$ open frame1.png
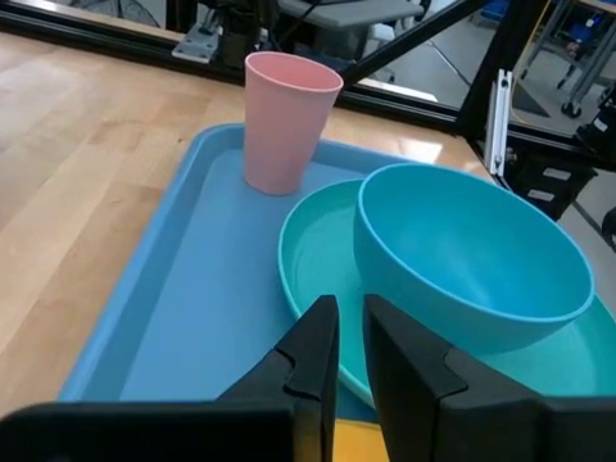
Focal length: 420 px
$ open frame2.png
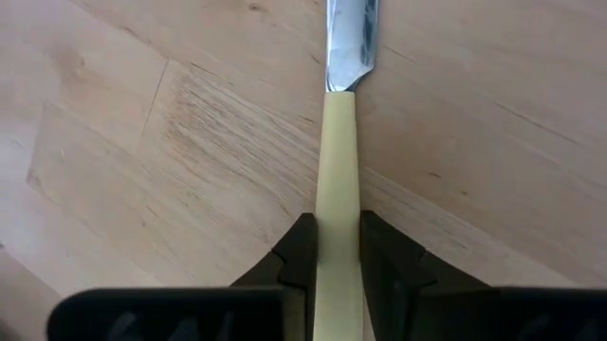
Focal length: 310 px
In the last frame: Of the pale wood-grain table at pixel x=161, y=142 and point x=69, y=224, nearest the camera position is the pale wood-grain table at pixel x=161, y=142.
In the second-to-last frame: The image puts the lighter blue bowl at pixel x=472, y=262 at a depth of 32.6 centimeters.
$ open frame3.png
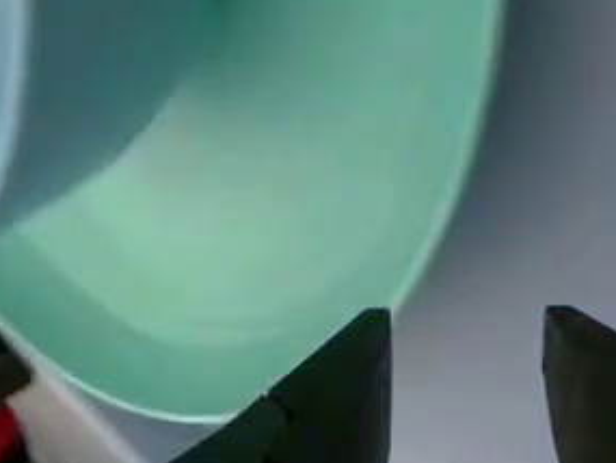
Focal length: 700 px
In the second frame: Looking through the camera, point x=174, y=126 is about 11.6 centimeters away.
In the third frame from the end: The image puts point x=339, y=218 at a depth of 35.5 centimeters.
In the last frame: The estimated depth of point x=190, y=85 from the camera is 20.9 centimeters.
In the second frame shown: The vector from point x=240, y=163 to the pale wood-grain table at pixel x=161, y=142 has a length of 3.4 centimeters.
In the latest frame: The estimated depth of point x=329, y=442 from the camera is 6.4 centimeters.
